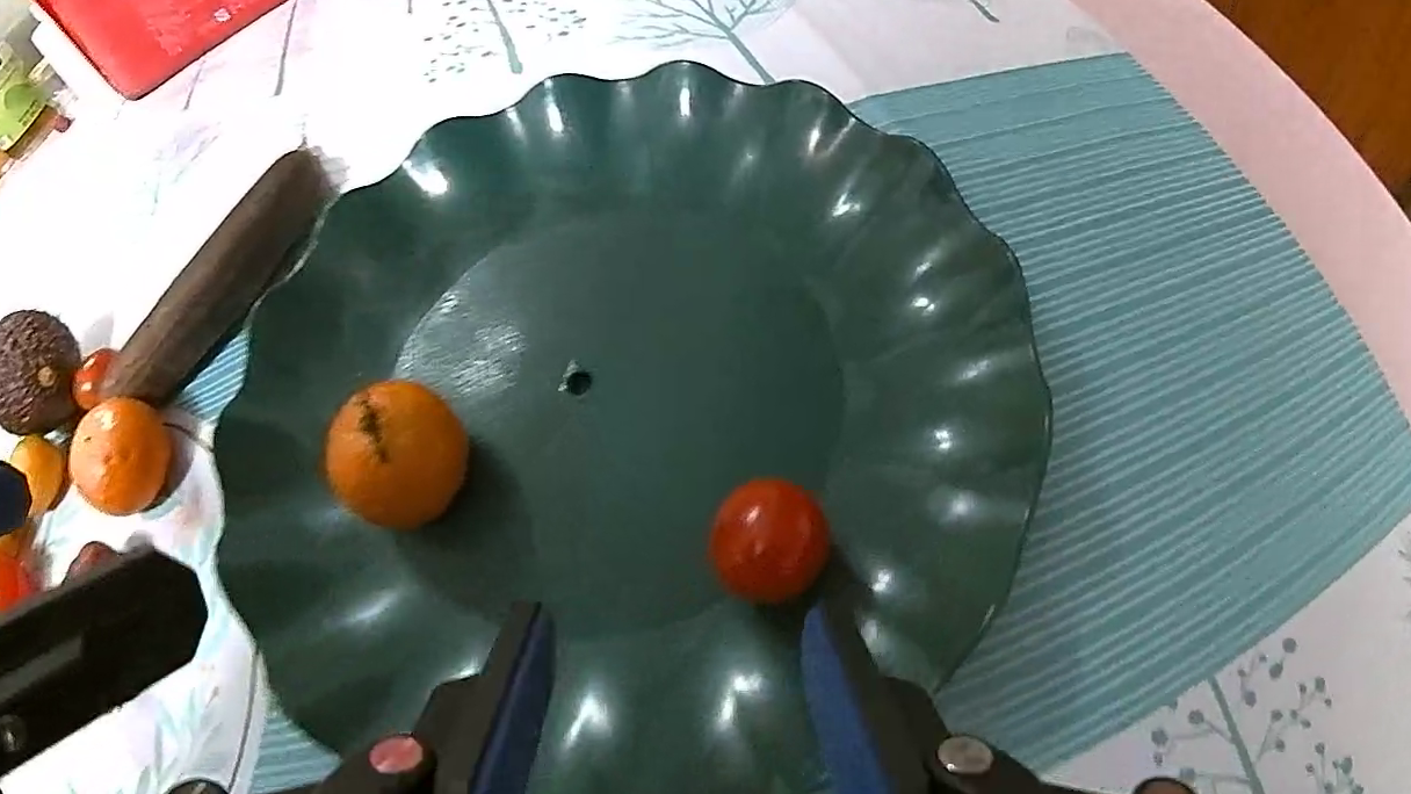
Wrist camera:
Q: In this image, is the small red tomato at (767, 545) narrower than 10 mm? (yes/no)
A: no
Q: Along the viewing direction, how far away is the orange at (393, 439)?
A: 0.166 m
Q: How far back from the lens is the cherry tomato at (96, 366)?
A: 0.229 m
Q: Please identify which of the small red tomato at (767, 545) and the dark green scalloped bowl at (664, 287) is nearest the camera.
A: the small red tomato
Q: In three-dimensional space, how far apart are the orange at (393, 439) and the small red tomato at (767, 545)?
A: 0.094 m
